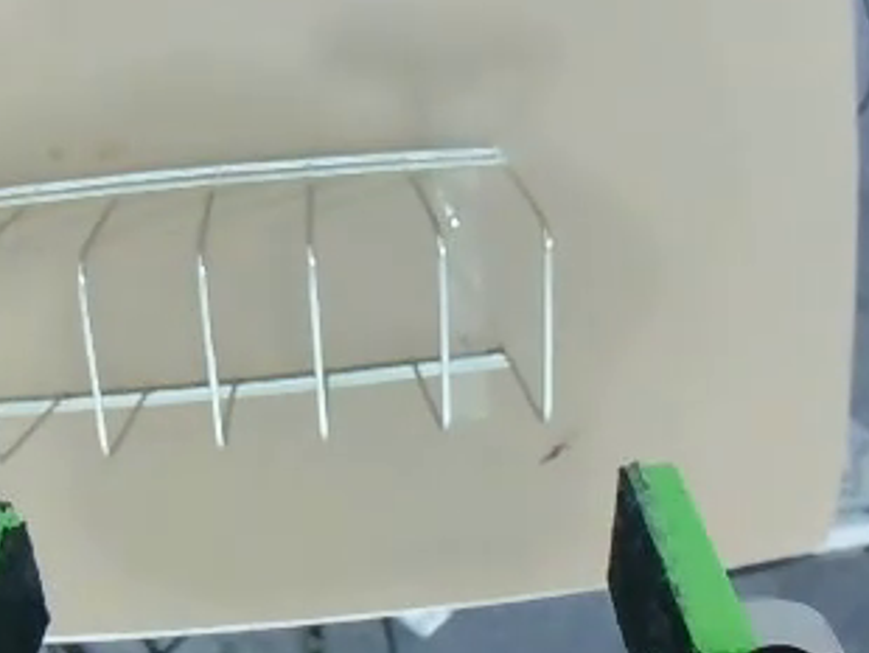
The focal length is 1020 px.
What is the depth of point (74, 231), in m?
0.40
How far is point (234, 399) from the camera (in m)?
0.42
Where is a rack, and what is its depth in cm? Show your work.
Position in the image: (455, 189)
Opposite edges: (109, 175), (128, 427)
Size in the image = √((128 - 109)² + (427 - 175)²) = 253 px
True size ≈ 10.6 cm
Distance from the camera = focal length × true size / size in the image = 1020 × 10.6 / 253 = 42.7 cm
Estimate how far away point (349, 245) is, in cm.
40.6
